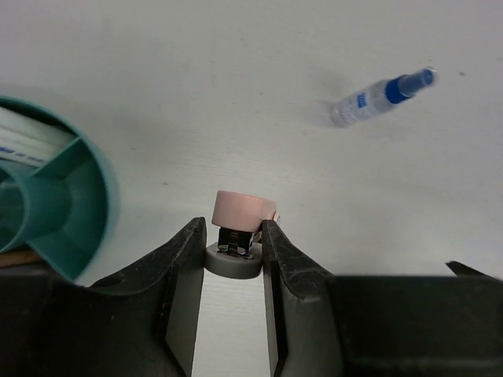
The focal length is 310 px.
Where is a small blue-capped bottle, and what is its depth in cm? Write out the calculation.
Pixel: (383, 96)
Edges: (377, 82), (391, 110)
Span in the image = √((391 − 377)² + (110 − 82)²) = 31 px
Physical span ≈ 3.0 cm
Distance from the camera = focal length × physical span ÷ span in the image = 310 × 3.0 ÷ 31 = 30.0 cm
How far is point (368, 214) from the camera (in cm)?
38.4
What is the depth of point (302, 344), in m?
0.060
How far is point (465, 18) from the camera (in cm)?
42.2
